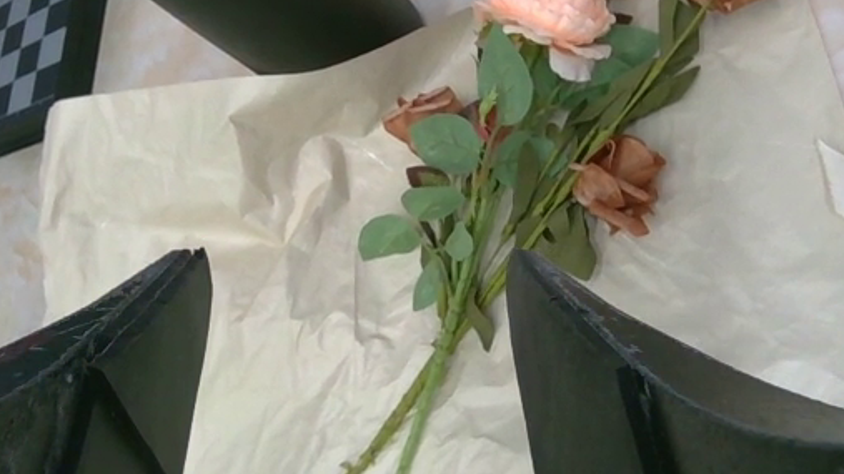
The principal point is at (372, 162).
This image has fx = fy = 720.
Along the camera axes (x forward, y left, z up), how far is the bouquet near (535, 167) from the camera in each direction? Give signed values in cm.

(37.9, -8.6, -0.2)

